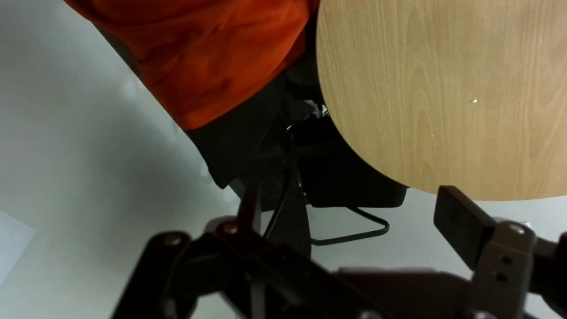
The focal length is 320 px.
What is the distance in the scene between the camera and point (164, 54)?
14.79 inches

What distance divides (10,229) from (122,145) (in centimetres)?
42.5

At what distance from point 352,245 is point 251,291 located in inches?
67.19

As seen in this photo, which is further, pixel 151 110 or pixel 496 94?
pixel 151 110

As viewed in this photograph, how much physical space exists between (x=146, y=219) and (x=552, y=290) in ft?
4.591

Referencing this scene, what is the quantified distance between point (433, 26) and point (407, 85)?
0.121 metres

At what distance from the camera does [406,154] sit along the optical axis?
2.593ft

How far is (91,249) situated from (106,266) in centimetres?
9.4

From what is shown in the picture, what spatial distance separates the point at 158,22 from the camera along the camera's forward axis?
0.346 m

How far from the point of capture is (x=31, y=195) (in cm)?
97.3

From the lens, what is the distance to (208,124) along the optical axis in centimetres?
49.7

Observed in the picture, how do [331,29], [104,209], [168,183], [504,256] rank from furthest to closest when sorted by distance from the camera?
[168,183] > [104,209] > [331,29] > [504,256]

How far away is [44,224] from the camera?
3.300ft

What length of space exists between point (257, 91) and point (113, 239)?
97.9 centimetres

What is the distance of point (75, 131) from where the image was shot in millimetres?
1095

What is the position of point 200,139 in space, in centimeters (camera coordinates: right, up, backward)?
(-13.0, 3.3, -49.2)

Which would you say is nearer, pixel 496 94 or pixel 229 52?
pixel 229 52

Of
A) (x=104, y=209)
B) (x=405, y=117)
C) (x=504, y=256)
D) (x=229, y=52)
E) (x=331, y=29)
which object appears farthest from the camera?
(x=104, y=209)

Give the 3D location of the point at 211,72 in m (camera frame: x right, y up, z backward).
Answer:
(-0.099, 0.117, -0.432)

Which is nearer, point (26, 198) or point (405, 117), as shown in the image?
point (405, 117)

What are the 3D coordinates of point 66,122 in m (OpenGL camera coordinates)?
(-0.722, 0.126, -1.068)

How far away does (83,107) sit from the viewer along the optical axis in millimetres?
1118

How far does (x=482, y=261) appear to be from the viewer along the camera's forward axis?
3.59 inches
